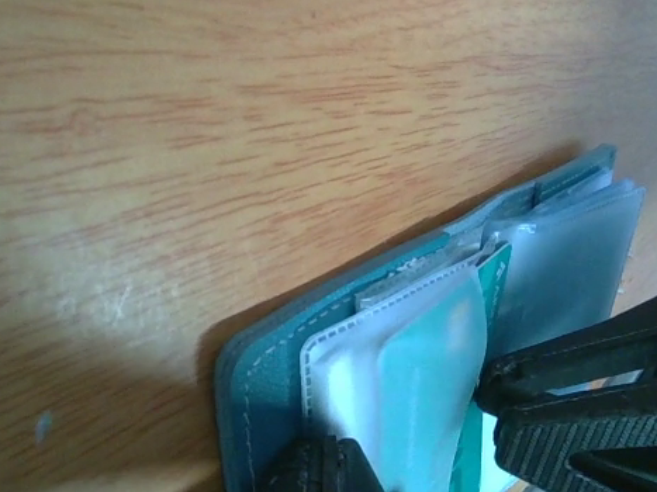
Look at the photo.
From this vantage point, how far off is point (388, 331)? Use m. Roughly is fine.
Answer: ~0.10 metres
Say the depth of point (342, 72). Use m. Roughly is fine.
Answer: ~0.08 metres
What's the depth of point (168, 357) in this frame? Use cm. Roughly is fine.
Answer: ~7 centimetres
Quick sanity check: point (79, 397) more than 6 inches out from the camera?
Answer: nope
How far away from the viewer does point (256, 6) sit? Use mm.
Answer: ~69 millimetres
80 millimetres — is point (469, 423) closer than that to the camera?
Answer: nope
